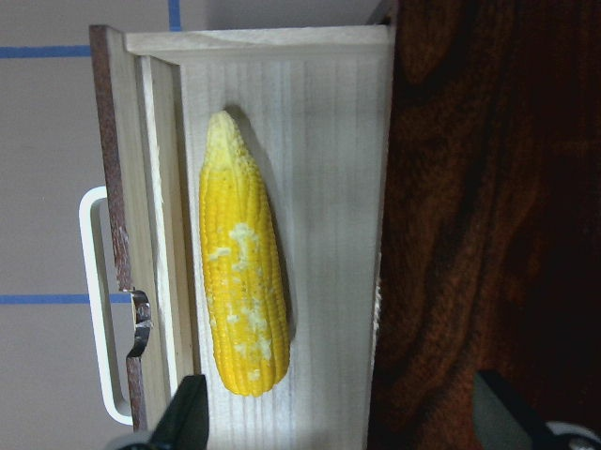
In terms of distance from the camera, does the surface at (365, 227) exceed the corn seen at (244, 282)? Yes or no? Answer: yes
Find the distance between the drawer seen at (328, 187) and the camera. Give it in centimetres. Roughly is fine. Answer: Depth: 29 centimeters.
Depth to the surface at (207, 159), please. Give it in centimetres. Roughly is fine. Answer: Close to 25 centimeters.
Estimate, in the real 3D scene, the distance from the drawer seen at (328, 187) to the corn seen at (244, 282). Give it in centimetres. Roughly is fine. Answer: Estimated: 9 centimeters.
Checking: how far is the surface at (534, 109) from my camera right now (centimetres)? Roughly is fine. Answer: It's roughly 18 centimeters from the lens.
Which is farther away in this picture, the surface at (556, 316) or the surface at (344, 315)? Answer: The surface at (344, 315) is more distant.
Is the distance from the camera to the surface at (283, 205) greater than the distance to the surface at (202, 425)? Yes or no? Answer: yes
